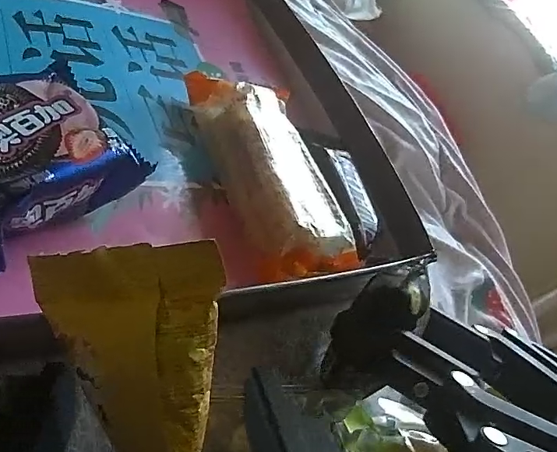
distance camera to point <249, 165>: 0.19 metres
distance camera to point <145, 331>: 0.09 metres
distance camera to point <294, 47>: 0.30 metres
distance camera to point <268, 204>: 0.18 metres
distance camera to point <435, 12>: 1.57 metres
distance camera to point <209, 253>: 0.09 metres
